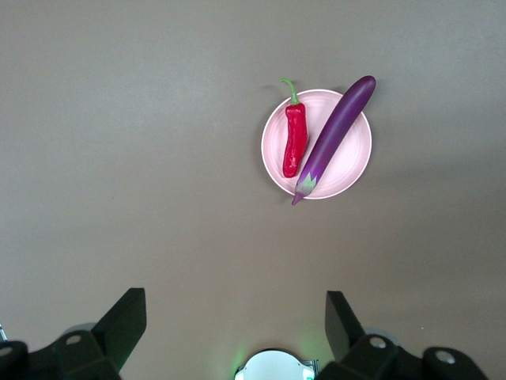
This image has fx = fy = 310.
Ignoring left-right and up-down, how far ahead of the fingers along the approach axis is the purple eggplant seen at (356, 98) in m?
approx. 0.347m

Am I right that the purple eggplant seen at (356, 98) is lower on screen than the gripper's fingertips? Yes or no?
no

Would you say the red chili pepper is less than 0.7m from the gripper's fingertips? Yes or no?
yes

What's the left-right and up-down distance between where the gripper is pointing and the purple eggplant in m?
right 0.172m; up 0.186m

